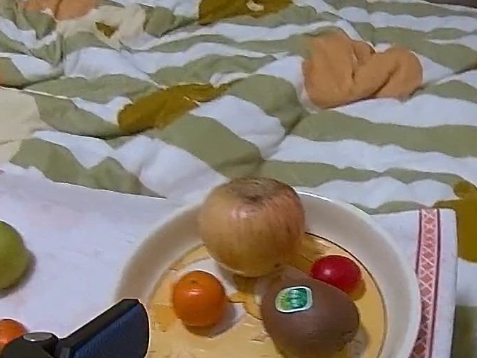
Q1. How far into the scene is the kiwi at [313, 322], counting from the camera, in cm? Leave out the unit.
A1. 29.9

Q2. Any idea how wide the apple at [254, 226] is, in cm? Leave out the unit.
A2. 7.0

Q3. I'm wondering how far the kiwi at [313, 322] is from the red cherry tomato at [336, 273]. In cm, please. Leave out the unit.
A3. 5.7

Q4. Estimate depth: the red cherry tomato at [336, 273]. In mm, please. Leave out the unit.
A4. 350

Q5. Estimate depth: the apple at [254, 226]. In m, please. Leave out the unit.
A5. 0.335

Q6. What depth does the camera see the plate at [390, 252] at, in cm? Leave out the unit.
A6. 35.8

